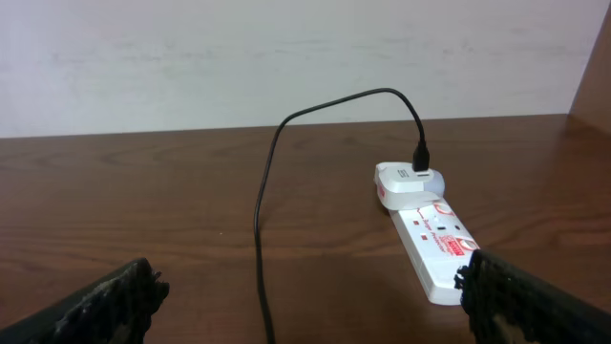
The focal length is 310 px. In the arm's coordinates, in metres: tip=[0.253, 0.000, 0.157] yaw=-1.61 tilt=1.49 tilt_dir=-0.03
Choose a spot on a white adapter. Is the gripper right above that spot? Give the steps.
White adapter: at (437, 240)
Spot straight below the gripper: below the picture
Offset right in the picture ≈ 0.125 m
Offset up in the picture ≈ 0.166 m
Picture right, in the arm's axes = (cos(yaw), sin(yaw)) = (cos(-1.61), sin(-1.61)) = (-0.039, -0.999)
Picture up, in the arm's axes = (-sin(yaw), cos(yaw)) = (0.999, -0.039)
Move = offset right × picture right + offset up × picture up = 0.125 × (-0.039, -0.999) + 0.166 × (0.999, -0.039) = (0.161, -0.131) m
Target = tip + move = (0.253, 0.000) + (0.161, -0.131) = (0.414, -0.131) m
Distance to move = √(0.161² + (-0.131)²) = 0.208 m
Lined up (within 0.02 m)? 0.208 ≥ 0.02, so no
